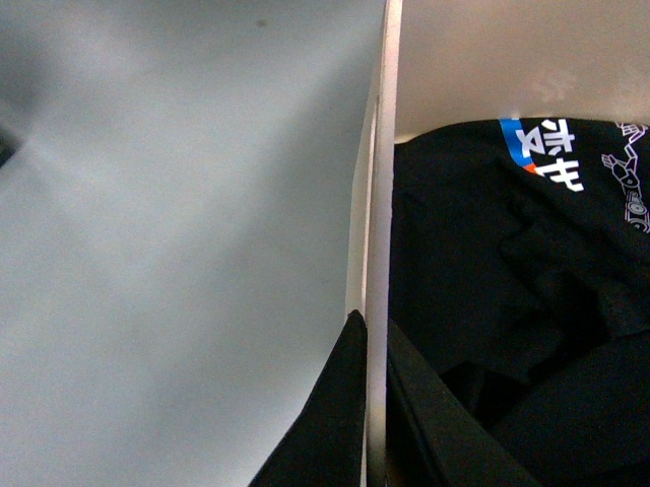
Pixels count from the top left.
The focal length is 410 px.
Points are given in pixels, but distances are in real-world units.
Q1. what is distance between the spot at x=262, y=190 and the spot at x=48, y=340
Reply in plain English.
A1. About 21 cm.

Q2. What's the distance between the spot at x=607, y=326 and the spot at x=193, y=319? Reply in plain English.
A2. Roughly 28 cm.

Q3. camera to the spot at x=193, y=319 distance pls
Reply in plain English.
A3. Around 32 cm.

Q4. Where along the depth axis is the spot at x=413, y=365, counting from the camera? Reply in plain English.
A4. Estimated at 8 cm.

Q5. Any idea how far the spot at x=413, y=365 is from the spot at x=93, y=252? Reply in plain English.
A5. Somewhere around 33 cm.

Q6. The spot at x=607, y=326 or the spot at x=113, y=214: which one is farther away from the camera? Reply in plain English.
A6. The spot at x=113, y=214 is the more distant one.

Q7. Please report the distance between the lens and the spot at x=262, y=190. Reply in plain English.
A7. Close to 34 cm.

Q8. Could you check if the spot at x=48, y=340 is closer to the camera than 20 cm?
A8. No.

